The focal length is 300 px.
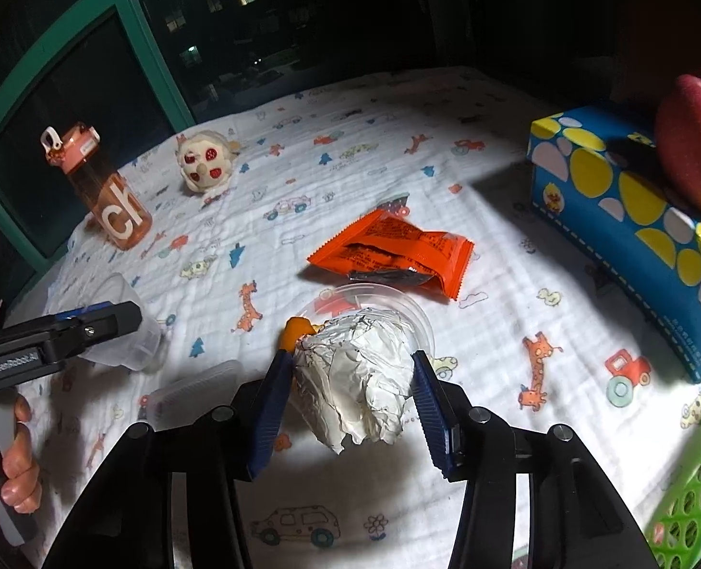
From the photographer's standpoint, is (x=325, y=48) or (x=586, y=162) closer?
(x=586, y=162)

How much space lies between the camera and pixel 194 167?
1.114 feet

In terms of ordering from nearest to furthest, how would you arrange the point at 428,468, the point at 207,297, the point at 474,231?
the point at 428,468
the point at 474,231
the point at 207,297

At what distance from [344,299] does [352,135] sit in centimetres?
27.9

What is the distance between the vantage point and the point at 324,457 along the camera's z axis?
5.89 inches

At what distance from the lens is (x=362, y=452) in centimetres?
14.7

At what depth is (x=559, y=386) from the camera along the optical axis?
13.3 cm

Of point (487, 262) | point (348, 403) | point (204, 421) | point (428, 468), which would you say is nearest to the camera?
point (204, 421)

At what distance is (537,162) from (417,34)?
1.813 feet

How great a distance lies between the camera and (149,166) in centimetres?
47.5

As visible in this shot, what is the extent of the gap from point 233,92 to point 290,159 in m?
0.284

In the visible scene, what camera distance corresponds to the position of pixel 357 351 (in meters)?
0.115

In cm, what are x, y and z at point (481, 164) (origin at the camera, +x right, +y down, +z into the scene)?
(13.9, -12.7, 27.4)

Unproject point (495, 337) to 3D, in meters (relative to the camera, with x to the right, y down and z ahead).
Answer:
(0.090, 0.033, 0.168)

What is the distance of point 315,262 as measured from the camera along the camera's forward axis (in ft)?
0.676

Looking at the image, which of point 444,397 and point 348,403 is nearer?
point 444,397

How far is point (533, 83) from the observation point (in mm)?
383

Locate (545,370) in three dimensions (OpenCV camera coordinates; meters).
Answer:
(0.116, 0.051, 0.143)

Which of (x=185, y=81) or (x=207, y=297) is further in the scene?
(x=185, y=81)

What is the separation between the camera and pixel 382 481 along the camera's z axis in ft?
0.437

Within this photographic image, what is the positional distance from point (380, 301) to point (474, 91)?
1.512 feet

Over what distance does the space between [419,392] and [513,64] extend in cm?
64.1

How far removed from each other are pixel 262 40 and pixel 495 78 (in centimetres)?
47.9
